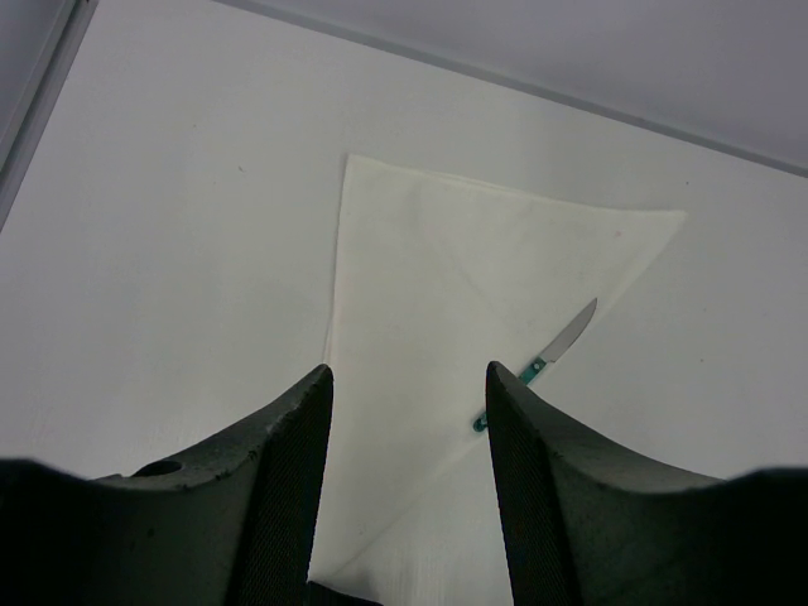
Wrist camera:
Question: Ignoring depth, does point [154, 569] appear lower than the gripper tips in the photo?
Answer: Yes

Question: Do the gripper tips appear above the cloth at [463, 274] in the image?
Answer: No

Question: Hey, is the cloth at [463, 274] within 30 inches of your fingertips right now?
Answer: Yes

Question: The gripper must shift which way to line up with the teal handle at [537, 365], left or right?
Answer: Right

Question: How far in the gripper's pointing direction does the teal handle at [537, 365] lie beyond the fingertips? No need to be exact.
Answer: Roughly 23 centimetres

